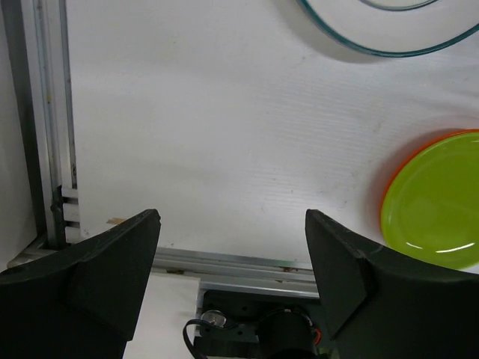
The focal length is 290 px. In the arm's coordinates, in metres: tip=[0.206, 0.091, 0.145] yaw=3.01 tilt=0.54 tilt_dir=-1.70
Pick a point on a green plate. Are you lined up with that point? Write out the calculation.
Green plate: at (429, 211)
Spot straight below the gripper: (235, 151)
Gap right in the picture ≈ 0.199 m
Gap up in the picture ≈ -0.063 m
Picture right, in the arm's axes = (cos(yaw), sin(yaw)) = (cos(3.01), sin(3.01)) = (-0.991, 0.131)
Picture up, in the arm's axes = (-sin(yaw), cos(yaw)) = (-0.131, -0.991)
Move = gap right * picture right + gap up * picture up = 0.199 * (-0.991, 0.131) + (-0.063) * (-0.131, -0.991) = (-0.189, 0.089) m
Target = tip + move = (0.206, 0.091) + (-0.189, 0.089) = (0.017, 0.180) m
Length of the move = sqrt((-0.189)^2 + 0.089^2) = 0.209 m
Lined up (within 0.02 m)? 0.209 >= 0.02, so no
